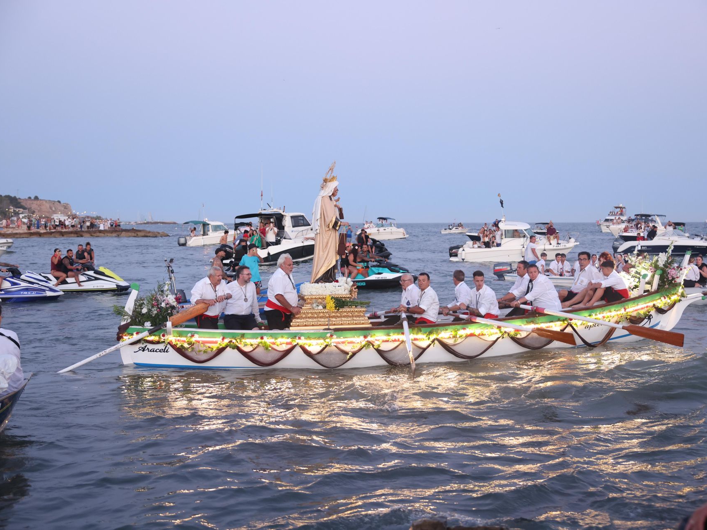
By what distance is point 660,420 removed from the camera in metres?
8.87

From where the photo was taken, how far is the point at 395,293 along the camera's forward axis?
24.8 meters

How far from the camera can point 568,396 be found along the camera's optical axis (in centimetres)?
1002

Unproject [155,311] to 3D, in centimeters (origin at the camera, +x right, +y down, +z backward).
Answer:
(-378, 89, -1131)

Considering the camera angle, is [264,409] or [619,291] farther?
[619,291]

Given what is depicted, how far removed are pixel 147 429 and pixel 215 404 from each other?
131 centimetres

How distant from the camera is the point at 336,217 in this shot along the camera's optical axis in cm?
1272

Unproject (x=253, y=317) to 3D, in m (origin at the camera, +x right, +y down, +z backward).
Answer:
(-2.04, 1.07, -12.09)

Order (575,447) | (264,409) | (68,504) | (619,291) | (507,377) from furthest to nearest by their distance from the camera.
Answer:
(619,291) > (507,377) > (264,409) > (575,447) > (68,504)

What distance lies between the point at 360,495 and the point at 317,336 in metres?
4.83

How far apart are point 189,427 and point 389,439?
299 cm

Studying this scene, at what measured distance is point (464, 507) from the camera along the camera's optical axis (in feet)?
20.3

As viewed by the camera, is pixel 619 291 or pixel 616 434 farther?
pixel 619 291

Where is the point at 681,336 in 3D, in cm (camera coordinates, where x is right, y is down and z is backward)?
(581, 126, -1026)

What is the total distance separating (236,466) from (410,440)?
2378 mm

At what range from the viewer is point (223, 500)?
6.54m

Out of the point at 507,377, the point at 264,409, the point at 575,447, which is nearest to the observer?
the point at 575,447

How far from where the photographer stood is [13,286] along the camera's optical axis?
2106 cm

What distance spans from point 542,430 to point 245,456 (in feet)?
13.9

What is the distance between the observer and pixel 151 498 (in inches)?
261

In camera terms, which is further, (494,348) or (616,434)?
(494,348)

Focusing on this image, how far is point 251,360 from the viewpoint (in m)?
11.2

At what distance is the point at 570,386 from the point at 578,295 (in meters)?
4.15
